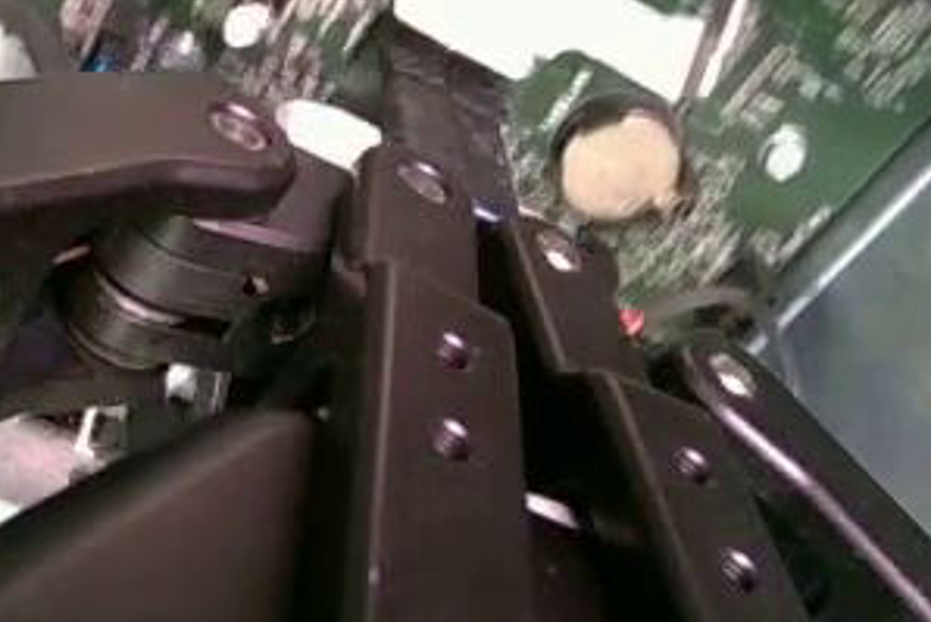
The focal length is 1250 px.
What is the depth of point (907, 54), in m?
0.195
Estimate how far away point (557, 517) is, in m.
0.095
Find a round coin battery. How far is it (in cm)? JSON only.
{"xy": [613, 157], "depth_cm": 20.2}
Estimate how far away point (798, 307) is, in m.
0.215
